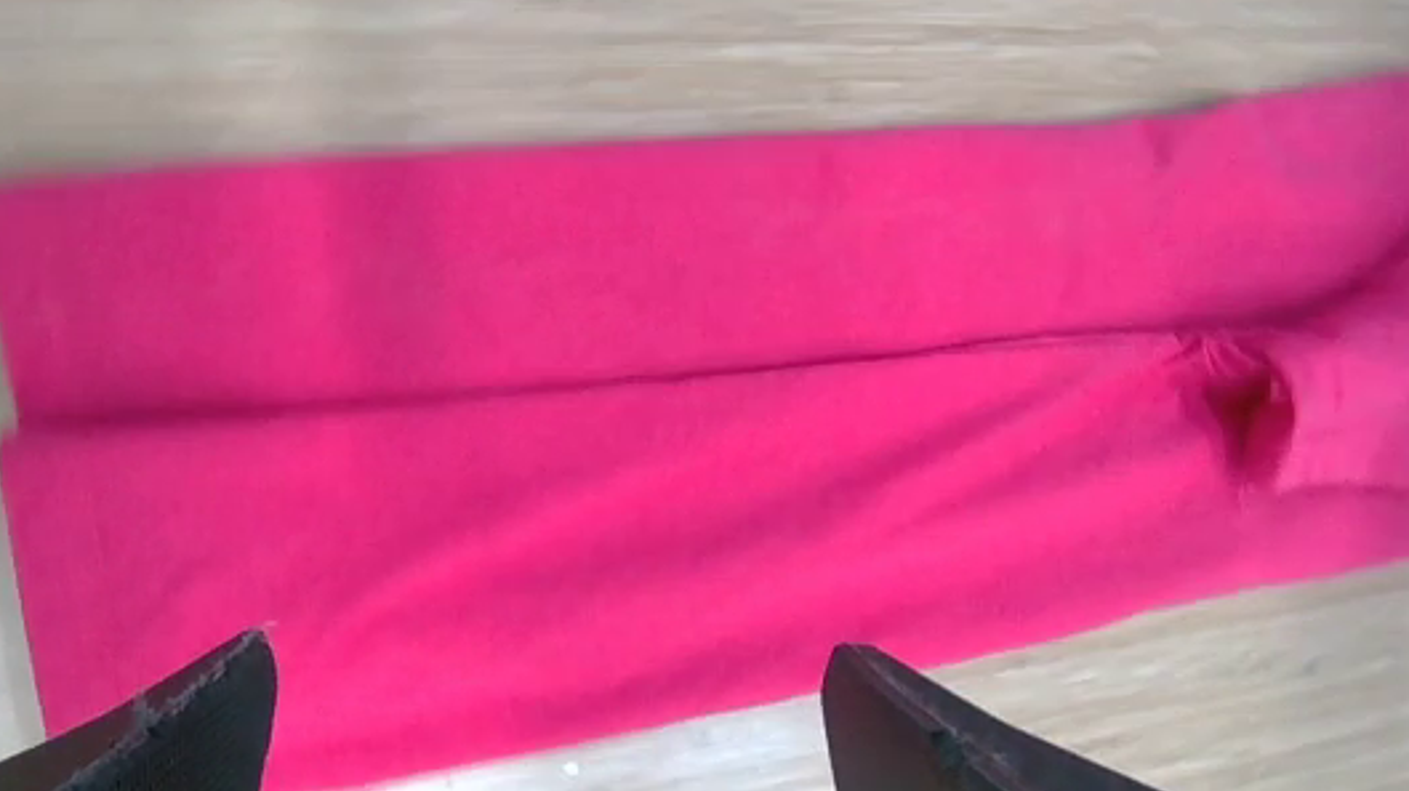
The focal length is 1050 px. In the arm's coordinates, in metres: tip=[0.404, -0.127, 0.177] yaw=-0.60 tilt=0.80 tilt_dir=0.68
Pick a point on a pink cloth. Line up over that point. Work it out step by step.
Pink cloth: pixel (558, 440)
Spot straight below the gripper: (403, 516)
Error right in the image ~ 0.046 m
Error up in the image ~ 0.021 m
Image right, in the arm's axes = (cos(yaw), sin(yaw)) = (cos(-0.60), sin(-0.60)) = (0.825, -0.565)
Image up, in the arm's axes = (-sin(yaw), cos(yaw)) = (0.565, 0.825)
Move = error right * image right + error up * image up = 0.046 * (0.825, -0.565) + 0.021 * (0.565, 0.825) = (0.050, -0.009) m
Goal = tip + move = (0.404, -0.127) + (0.050, -0.009) = (0.454, -0.136) m
Distance to move = sqrt(0.050**2 + (-0.009)**2) = 0.051 m
Lined up before the move (within 0.02 m)? 0.051 >= 0.02, so no
